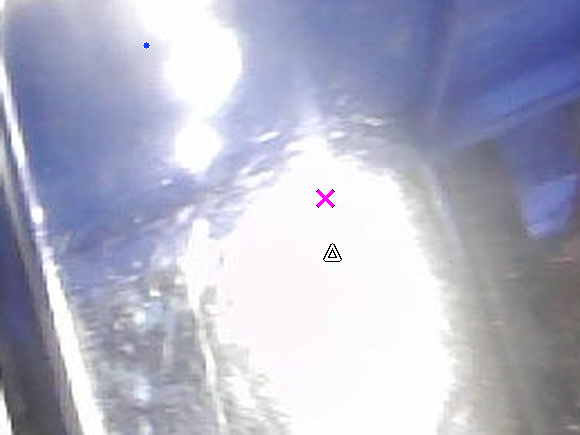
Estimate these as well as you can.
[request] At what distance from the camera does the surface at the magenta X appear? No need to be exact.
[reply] Around 27 centimeters.
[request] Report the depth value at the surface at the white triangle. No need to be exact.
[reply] Around 26 centimeters.
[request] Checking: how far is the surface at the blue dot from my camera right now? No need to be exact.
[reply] Around 26 centimeters.
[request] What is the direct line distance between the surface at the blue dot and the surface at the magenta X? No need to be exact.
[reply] Around 6 centimeters.
